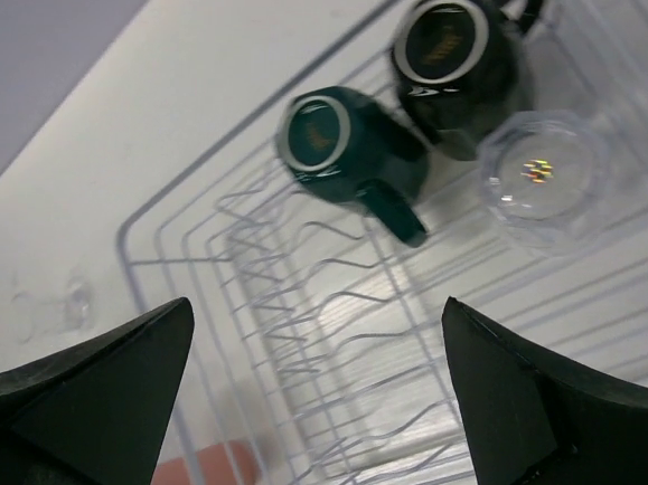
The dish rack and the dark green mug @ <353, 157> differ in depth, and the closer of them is the dark green mug.
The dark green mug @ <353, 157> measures 2.5 in across.
